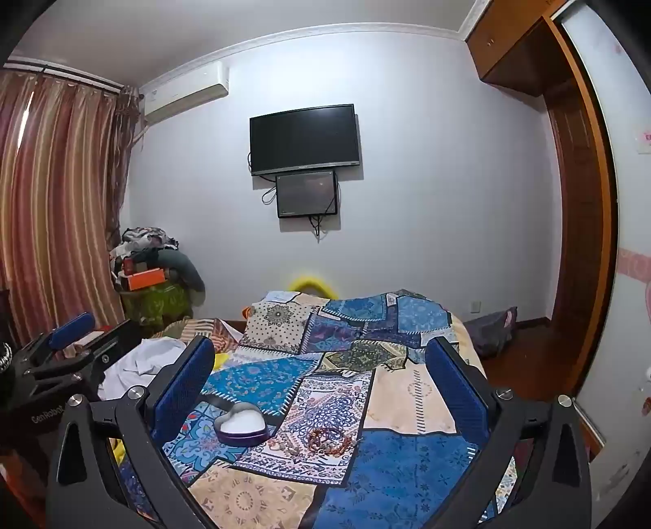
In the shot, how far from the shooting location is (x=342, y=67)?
1.393 m

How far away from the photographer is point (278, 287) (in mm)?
1810

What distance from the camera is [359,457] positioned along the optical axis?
0.275 meters

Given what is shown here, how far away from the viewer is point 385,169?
5.004 feet

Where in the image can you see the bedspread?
(406, 480)

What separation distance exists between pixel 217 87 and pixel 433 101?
160.5 cm

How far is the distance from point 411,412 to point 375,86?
187.3cm

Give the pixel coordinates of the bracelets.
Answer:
(330,440)

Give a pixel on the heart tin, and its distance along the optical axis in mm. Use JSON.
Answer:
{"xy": [241, 427], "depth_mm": 378}

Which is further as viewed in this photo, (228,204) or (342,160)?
(228,204)

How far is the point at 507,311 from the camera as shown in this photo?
1.363 metres

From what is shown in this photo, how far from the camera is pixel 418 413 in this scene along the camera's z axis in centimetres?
37.6

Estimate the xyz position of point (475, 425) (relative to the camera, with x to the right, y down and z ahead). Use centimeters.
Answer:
(5.5, 5.4, 6.2)

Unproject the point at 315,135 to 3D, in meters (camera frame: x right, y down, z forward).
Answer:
(-0.014, -0.873, 1.481)

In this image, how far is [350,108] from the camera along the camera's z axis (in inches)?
55.32

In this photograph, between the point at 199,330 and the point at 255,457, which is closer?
the point at 255,457

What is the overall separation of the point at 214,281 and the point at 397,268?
1.381 metres

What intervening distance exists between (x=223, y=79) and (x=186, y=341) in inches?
73.19

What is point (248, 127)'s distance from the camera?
1.590 m

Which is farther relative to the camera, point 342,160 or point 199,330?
point 342,160
